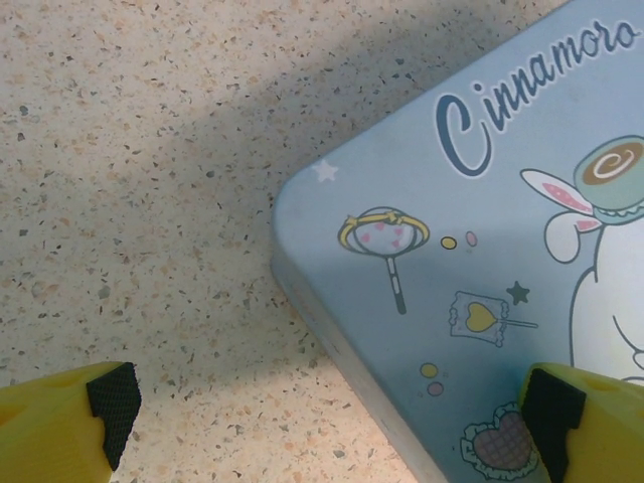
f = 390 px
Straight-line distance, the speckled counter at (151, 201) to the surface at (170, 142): 2.8 centimetres.
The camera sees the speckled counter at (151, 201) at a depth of 16.1 centimetres.
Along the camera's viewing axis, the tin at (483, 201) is 9.8 centimetres out.
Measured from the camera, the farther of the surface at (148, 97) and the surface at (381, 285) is the surface at (148, 97).
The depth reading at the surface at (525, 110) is 10.7 centimetres.
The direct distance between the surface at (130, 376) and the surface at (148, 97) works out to 12.7 centimetres.
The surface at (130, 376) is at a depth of 9.2 centimetres.
